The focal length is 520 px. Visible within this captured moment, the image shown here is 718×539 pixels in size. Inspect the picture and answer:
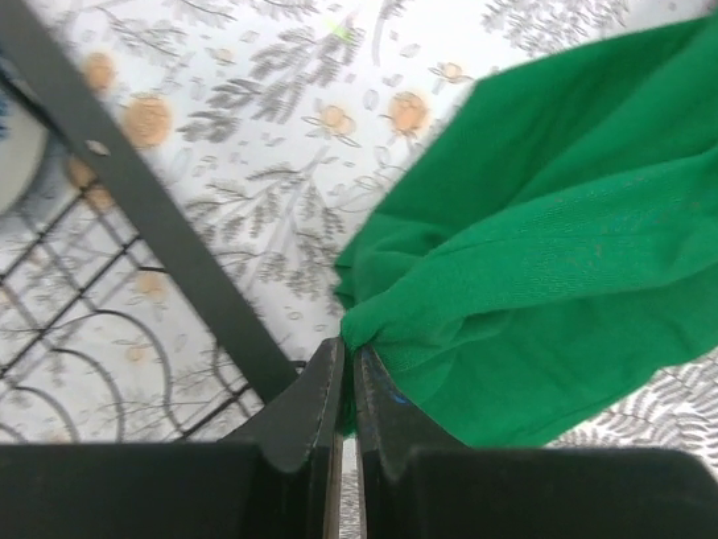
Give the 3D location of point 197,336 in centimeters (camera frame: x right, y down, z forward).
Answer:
(-9.0, 3.7, 28.6)

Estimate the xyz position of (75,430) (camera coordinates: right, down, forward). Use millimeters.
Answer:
(-162, 92, 289)

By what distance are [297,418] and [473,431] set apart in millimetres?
199

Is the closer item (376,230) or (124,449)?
(124,449)

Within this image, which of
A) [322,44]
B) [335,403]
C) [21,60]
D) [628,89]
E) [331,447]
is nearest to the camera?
[331,447]

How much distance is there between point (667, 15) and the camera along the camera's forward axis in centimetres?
25.0

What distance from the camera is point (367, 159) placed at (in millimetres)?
272

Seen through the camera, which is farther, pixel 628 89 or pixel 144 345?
pixel 144 345

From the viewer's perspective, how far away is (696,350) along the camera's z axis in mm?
246

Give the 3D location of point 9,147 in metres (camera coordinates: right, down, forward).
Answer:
(-0.166, -0.058, 0.245)

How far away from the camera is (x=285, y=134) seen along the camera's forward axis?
277 millimetres

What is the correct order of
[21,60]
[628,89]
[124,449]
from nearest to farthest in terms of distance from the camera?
[124,449] < [21,60] < [628,89]

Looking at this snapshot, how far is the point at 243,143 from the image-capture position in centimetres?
28.0

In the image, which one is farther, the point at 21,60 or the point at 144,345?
the point at 144,345

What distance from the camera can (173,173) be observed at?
11.26 inches

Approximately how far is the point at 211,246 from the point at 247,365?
0.338 feet

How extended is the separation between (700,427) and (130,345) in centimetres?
30.6

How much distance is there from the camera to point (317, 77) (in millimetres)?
273

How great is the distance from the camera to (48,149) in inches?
10.57

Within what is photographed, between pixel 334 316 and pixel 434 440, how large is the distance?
0.201 meters

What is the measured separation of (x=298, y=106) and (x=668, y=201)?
0.605 ft

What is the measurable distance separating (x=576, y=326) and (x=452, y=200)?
8.9cm

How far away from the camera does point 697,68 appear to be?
232 mm
